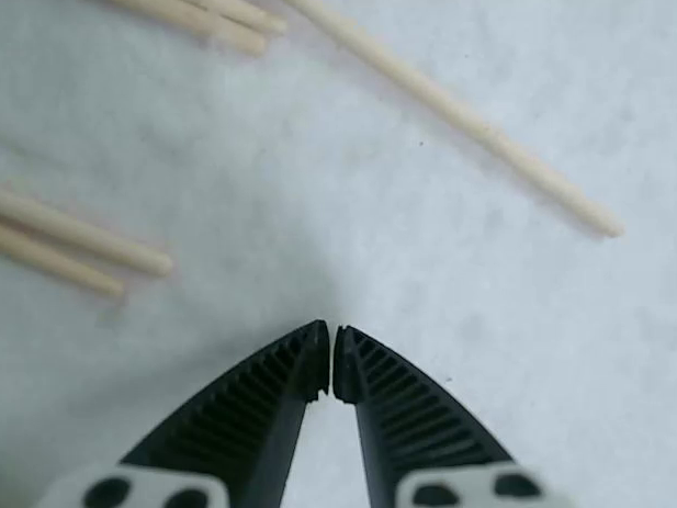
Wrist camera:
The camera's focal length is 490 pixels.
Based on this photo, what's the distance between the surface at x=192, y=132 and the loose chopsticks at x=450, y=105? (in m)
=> 0.075 m
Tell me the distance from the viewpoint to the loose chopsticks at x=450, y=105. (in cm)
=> 14.8 cm
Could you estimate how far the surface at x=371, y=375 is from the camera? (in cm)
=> 10.5 cm
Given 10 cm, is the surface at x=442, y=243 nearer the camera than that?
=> No
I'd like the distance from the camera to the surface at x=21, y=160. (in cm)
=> 12.3 cm
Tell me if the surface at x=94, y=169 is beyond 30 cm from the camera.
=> No
